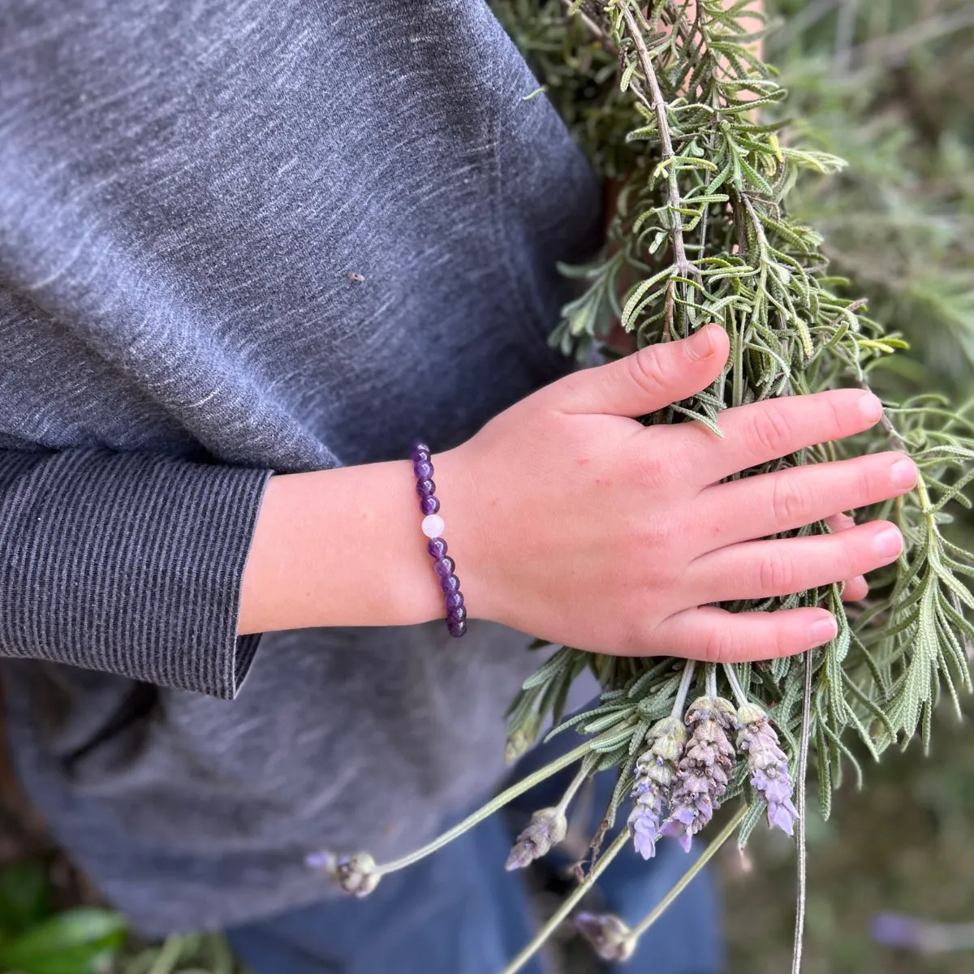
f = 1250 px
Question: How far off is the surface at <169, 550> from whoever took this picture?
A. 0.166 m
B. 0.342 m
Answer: B

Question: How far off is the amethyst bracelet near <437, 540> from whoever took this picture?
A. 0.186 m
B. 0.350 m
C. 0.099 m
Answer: B

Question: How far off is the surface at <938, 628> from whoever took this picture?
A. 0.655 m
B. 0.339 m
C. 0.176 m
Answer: B

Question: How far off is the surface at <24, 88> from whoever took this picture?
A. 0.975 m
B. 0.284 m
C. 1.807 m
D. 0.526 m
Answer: B

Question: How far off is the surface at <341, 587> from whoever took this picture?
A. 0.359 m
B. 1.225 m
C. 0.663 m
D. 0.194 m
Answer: A

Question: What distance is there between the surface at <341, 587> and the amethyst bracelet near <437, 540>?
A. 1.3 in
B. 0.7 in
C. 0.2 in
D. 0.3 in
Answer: A

